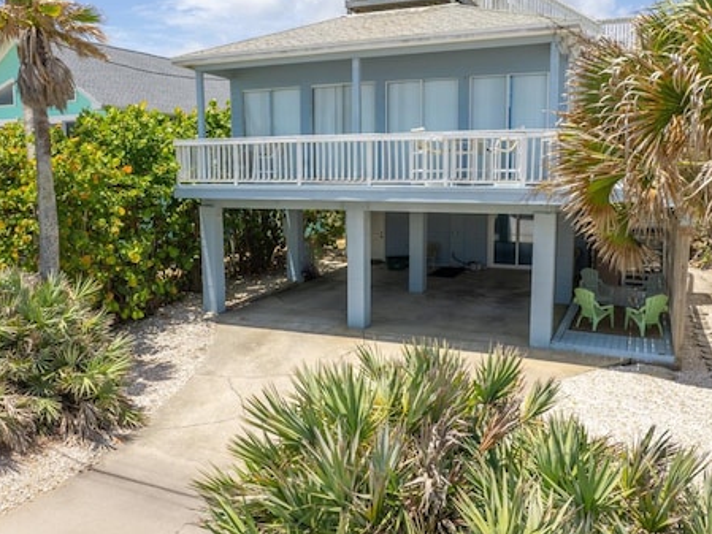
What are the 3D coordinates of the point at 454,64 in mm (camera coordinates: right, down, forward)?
(2260, -4675, 14363)

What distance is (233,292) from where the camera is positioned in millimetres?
18471

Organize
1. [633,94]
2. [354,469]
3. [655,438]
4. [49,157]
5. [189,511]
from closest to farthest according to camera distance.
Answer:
1. [354,469]
2. [633,94]
3. [189,511]
4. [655,438]
5. [49,157]

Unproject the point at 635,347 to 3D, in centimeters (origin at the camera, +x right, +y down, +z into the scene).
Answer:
(548, 158, 1256)

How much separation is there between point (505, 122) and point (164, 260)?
348 inches

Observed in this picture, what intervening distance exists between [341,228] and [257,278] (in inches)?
196

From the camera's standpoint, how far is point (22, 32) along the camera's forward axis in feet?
35.1

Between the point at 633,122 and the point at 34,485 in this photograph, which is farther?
the point at 34,485

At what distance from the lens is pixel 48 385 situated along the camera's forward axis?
30.3 ft

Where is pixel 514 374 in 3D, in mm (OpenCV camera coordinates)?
(1524, 1033, 6148)

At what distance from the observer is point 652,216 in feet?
20.3

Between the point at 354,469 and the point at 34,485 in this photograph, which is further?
the point at 34,485

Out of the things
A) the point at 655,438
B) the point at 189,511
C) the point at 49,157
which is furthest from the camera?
the point at 49,157

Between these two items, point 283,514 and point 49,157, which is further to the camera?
point 49,157

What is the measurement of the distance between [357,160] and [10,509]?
905 centimetres

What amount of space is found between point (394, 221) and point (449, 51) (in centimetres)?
960

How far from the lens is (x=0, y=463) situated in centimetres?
828

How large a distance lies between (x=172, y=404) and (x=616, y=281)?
11569 millimetres

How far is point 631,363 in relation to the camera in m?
11.9

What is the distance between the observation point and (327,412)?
530 centimetres

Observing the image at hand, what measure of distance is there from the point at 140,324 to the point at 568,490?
40.2 ft

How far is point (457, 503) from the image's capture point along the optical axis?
4.68m

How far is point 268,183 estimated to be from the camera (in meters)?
14.2
